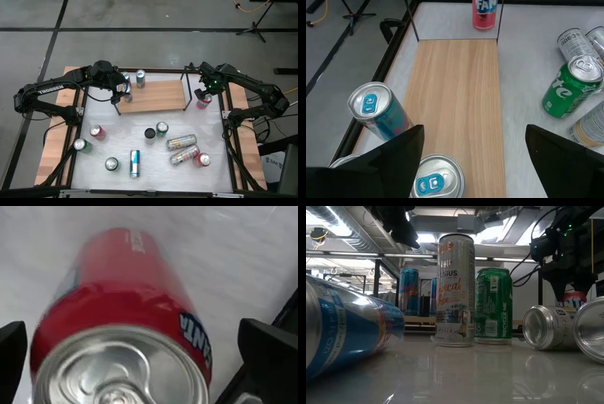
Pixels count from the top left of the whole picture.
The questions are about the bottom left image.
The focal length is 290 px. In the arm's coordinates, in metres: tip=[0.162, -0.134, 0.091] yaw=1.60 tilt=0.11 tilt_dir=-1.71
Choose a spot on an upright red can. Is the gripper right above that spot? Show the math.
Upright red can: at (122, 342)
Spot straight below the gripper: (136, 336)
Error right in the image: about -0.004 m
Error up in the image: about 0.010 m (measured in the arm's xy plane; from this camera angle, the point appears below the landing spot)
Image right, in the arm's axes = (cos(yaw), sin(yaw)) = (cos(1.60), sin(1.60)) = (-0.029, 1.000)
Image up, in the arm's axes = (-sin(yaw), cos(yaw)) = (-1.000, -0.029)
Move = error right * image right + error up * image up = -0.004 * (-0.029, 1.000) + 0.010 * (-1.000, -0.029) = (-0.010, -0.004) m
Target = tip + move = (0.162, -0.134) + (-0.010, -0.004) = (0.152, -0.138) m
Length of the move = sqrt((-0.010)^2 + (-0.004)^2) = 0.011 m
Lined up (within 0.02 m)? 0.011 < 0.02, so yes
